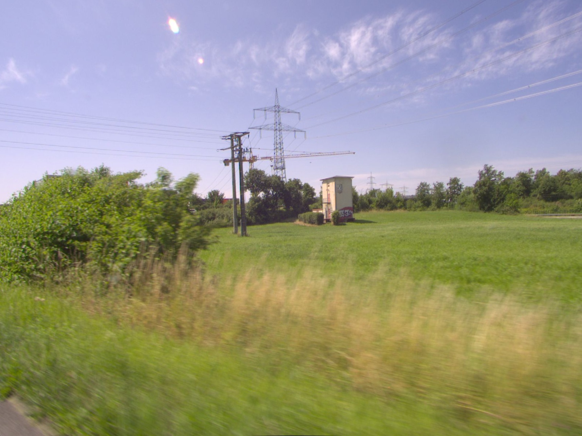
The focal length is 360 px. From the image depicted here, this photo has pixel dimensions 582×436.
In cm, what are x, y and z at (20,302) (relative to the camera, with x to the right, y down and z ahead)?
(-396, 120, 525)

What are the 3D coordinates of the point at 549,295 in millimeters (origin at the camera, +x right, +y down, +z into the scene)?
(7957, 2305, 10901)

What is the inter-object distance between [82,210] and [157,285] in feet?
14.4

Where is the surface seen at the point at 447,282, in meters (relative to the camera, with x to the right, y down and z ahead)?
(6.25, 2.47, 14.19)

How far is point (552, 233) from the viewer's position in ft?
107

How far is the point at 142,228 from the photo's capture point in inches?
289

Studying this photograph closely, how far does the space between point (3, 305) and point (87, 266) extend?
2352 mm

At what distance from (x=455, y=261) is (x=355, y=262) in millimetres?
5154

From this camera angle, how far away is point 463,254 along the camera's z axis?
813 inches

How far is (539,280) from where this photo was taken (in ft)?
44.0

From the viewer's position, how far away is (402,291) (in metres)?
12.5

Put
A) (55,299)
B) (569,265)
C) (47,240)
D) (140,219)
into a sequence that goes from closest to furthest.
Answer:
(55,299)
(140,219)
(47,240)
(569,265)

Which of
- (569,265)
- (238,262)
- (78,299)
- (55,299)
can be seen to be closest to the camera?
(55,299)

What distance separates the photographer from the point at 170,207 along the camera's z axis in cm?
753

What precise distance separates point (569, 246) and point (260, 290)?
73.0 ft

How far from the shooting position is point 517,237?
29709 mm

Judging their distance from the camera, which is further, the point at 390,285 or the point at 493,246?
the point at 493,246

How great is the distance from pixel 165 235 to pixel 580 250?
25.9 metres

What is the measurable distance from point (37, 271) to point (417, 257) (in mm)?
17164

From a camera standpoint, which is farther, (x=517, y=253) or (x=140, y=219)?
(x=517, y=253)

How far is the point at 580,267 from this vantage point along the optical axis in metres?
15.6

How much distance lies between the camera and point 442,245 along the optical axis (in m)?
26.5

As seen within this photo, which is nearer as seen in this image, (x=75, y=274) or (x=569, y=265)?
(x=75, y=274)
